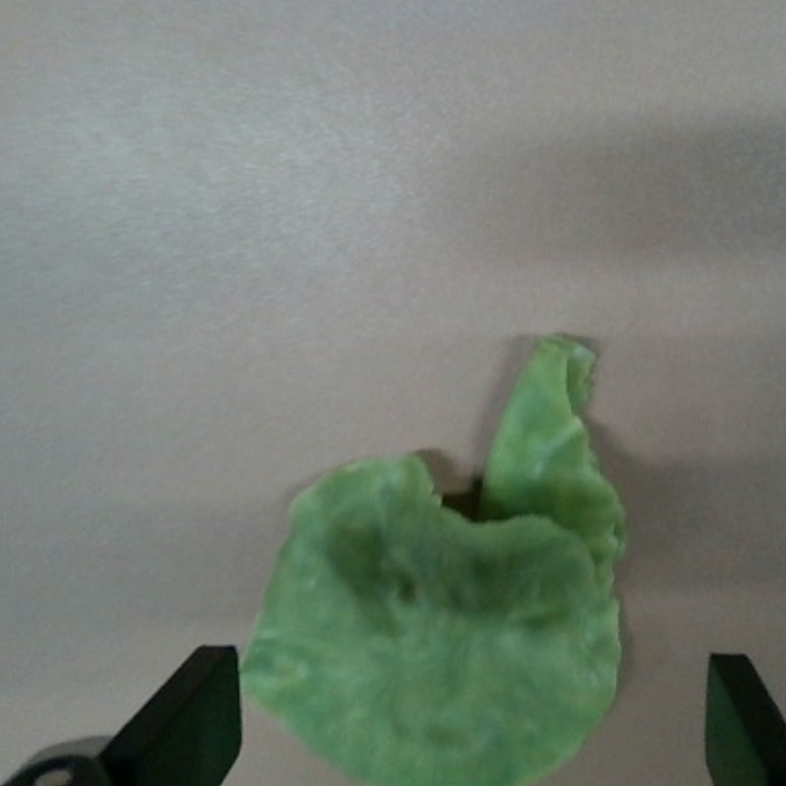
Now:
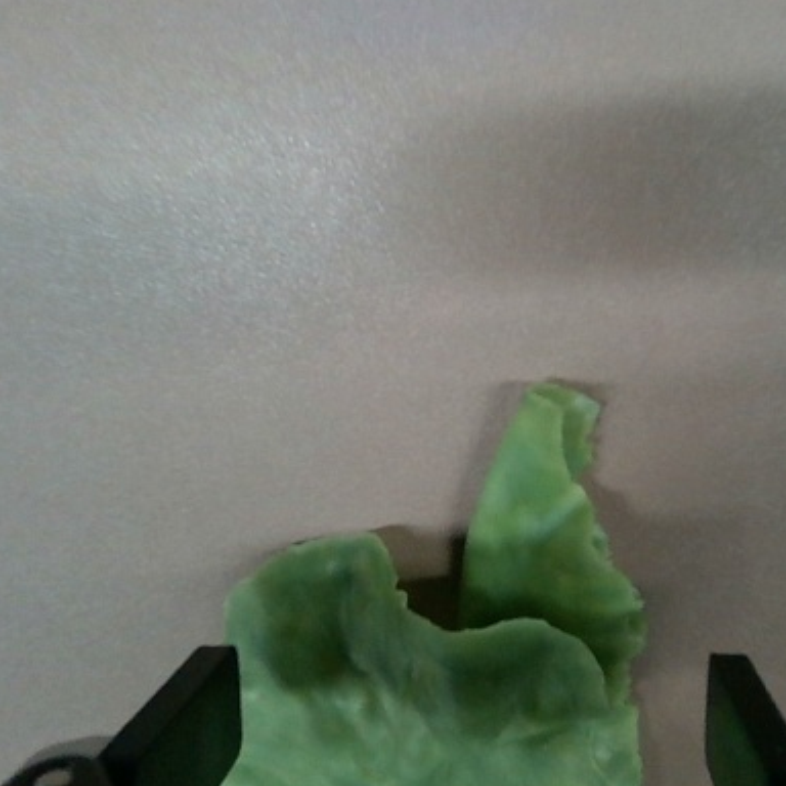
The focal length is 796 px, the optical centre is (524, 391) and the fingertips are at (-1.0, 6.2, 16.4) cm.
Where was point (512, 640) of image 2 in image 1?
[522, 536]
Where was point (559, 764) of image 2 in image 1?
[555, 643]
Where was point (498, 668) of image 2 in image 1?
[511, 558]
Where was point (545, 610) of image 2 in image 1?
[548, 515]
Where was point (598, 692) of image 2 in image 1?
[588, 584]
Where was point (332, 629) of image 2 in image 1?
[376, 531]
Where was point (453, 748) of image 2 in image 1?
[472, 625]
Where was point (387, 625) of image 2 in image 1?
[422, 525]
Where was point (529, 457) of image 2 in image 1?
[539, 393]
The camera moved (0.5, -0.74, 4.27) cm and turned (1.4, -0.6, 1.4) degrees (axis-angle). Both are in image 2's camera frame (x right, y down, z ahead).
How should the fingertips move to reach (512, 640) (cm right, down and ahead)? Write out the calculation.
In image 1: (522, 536)
Lens distortion: small
Corrected for the turn = (522, 536) rotated by (-1.4, 0.6, -1.4) degrees = (534, 556)
Disparity in y = 556 - 640 = -84 px
Pixels from centre = 556 - 391 = 165 px
Depth = (focal length × move down - pixels from centre × move ahead) / disparity = (796 × (-0.74) - 165 × 4.27) / (-84) = (-589.04 - 704.55) / (-84) = -1293.59 / (-84) = 15.4 cm
Right of the camera = (x - centre x) × depth / focal length = (512 - 524) × 15.4 / 796 = -0.2 cm
Down from the camera = (y - centre y) × depth / focal length = (640 - 391) × 15.4 / 796 = 4.8 cm
Offset = (right, down, depth) - fingertips = (-0.2, 4.8, 15.4) - (-1.0, 6.2, 16.4) = (0.8, -1.4, -1.0) cm
If I closed now, would that point be between the fingertips? maybe
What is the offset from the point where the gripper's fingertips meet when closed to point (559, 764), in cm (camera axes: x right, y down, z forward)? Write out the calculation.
In image 1: (555, 643)
Lens distortion: small
Corrected for the turn = (555, 643) rotated by (-1.4, 0.6, -1.4) degrees = (570, 664)
Disparity in y = 664 - 764 = -100 px
Pixels from centre = 664 - 391 = 273 px
Depth = (focal length × move down - pixels from centre × move ahead) / disparity = (796 × (-0.74) - 273 × 4.27) / (-100) = (-589.04 - 1165.71) / (-100) = -1754.75 / (-100) = 17.5 cm
Right of the camera = (x - centre x) × depth / focal length = (559 - 524) × 17.5 / 796 = 0.8 cm
Down from the camera = (y - centre y) × depth / focal length = (764 - 391) × 17.5 / 796 = 8.2 cm
Offset = (right, down, depth) - fingertips = (0.8, 8.2, 17.5) - (-1.0, 6.2, 16.4) = (1.8, 2.0, 1.1) cm
If I closed now, would that point be between the fingertips? no
